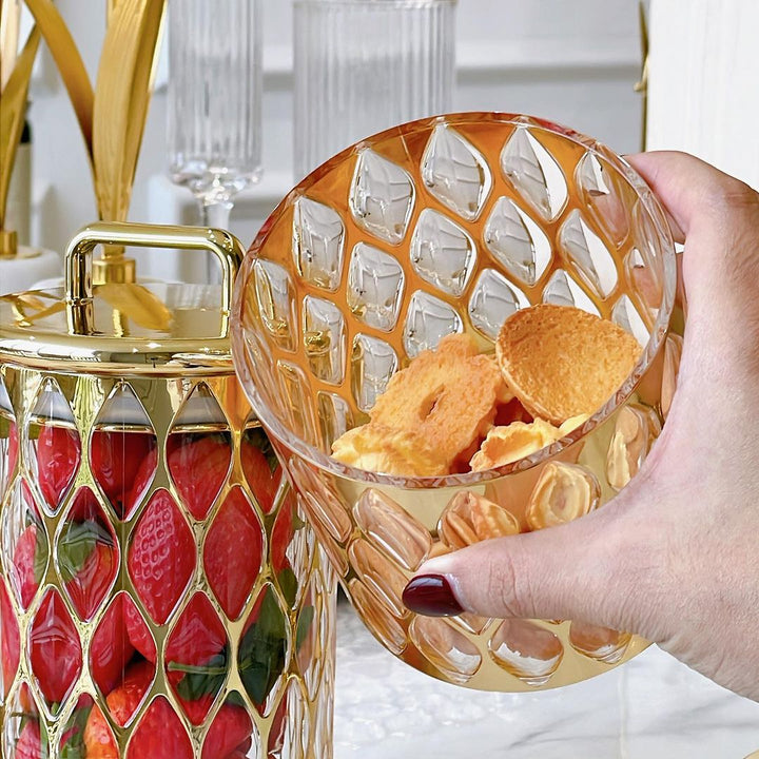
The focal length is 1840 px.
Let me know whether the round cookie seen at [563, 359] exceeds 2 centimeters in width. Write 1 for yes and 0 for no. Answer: 1
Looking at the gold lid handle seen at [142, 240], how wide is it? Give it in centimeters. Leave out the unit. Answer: 4.4
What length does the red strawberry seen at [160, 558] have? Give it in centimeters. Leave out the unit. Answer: 4.1
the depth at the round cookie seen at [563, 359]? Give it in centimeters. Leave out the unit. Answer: 44.0
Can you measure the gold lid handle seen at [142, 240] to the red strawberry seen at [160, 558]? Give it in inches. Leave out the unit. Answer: 3.1
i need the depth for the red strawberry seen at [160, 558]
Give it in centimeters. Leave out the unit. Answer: 46.2
